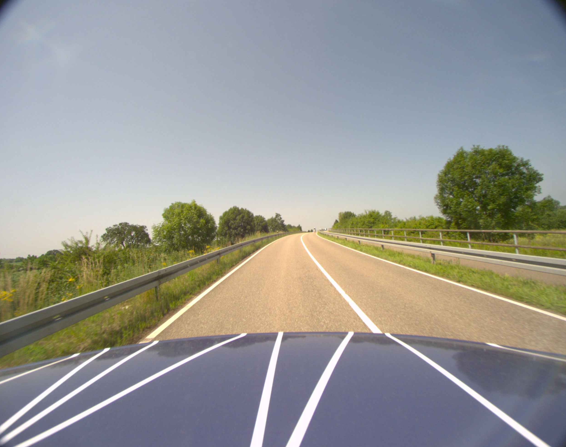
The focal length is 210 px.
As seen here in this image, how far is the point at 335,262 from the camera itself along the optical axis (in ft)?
34.3

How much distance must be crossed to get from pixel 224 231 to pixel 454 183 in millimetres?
25452

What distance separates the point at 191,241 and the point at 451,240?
1917 cm

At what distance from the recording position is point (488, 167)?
1211cm

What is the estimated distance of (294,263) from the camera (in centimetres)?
1045

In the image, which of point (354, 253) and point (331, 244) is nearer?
point (354, 253)

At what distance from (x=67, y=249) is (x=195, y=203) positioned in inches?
343

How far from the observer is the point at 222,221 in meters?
31.0

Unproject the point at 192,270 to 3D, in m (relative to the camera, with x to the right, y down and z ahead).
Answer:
(-2.62, 1.36, 5.91)

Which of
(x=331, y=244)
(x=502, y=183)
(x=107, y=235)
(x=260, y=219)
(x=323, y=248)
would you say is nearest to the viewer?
(x=502, y=183)

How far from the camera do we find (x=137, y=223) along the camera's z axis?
76.1 metres

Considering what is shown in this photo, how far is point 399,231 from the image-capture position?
19206mm

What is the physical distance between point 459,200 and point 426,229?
3.83 metres

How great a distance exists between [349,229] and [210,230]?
2773 centimetres

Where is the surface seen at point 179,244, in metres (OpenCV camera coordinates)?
(-7.16, 1.50, 14.23)

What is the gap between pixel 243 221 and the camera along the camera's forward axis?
3052cm

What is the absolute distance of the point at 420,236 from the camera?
46.9 feet

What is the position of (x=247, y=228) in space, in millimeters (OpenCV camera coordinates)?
(-5261, 836, 30525)

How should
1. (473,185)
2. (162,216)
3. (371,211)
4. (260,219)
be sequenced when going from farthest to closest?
1. (260,219)
2. (371,211)
3. (162,216)
4. (473,185)

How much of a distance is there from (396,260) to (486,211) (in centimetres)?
706

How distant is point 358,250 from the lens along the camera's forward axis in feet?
46.7

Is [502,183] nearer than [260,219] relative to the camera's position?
Yes

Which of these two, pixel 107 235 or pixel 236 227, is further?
pixel 107 235
